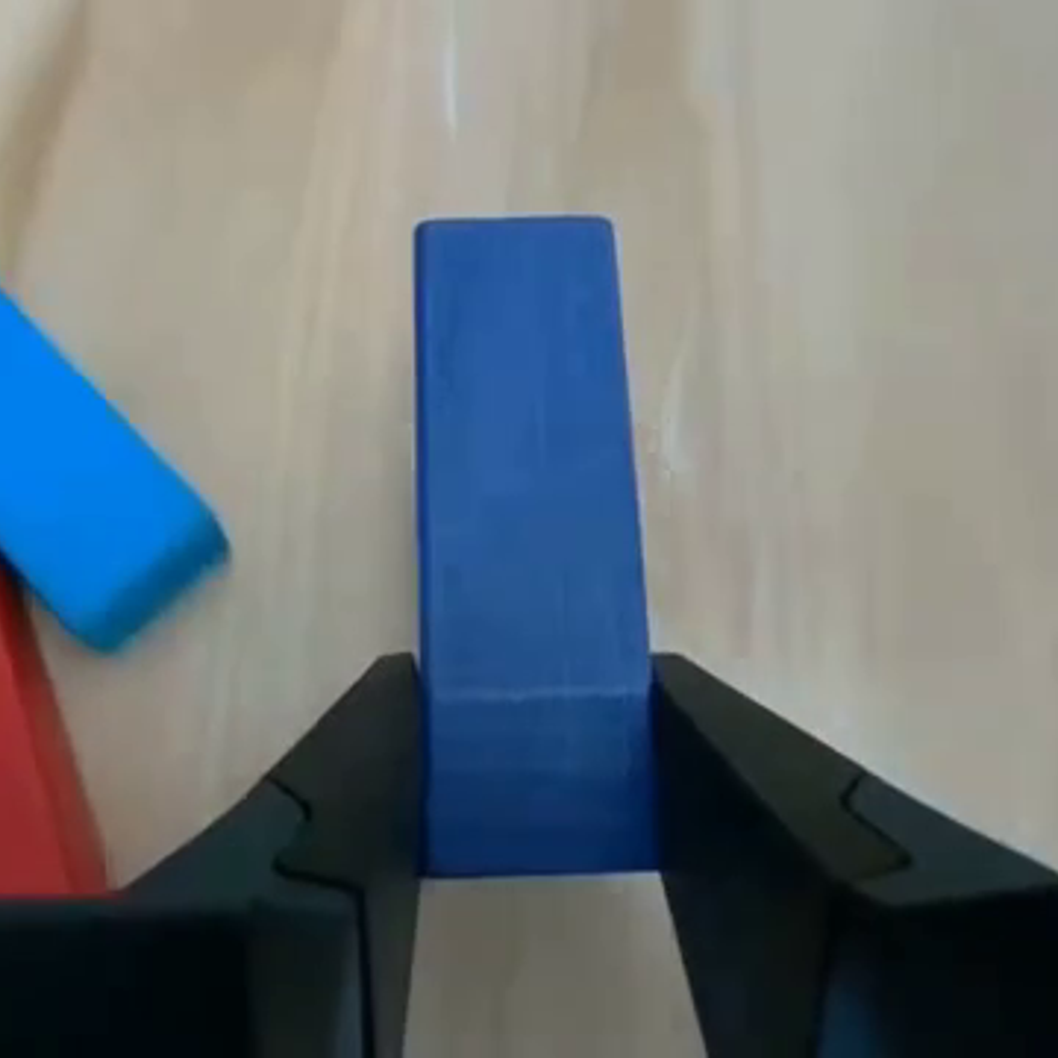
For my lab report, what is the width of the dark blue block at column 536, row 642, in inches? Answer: Around 0.9 inches
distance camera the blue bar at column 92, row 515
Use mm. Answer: Around 128 millimeters
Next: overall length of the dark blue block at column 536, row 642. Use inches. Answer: Around 2.9 inches
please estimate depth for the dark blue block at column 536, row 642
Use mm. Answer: Around 98 millimeters
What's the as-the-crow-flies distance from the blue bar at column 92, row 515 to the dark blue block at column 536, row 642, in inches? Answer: Around 2.6 inches
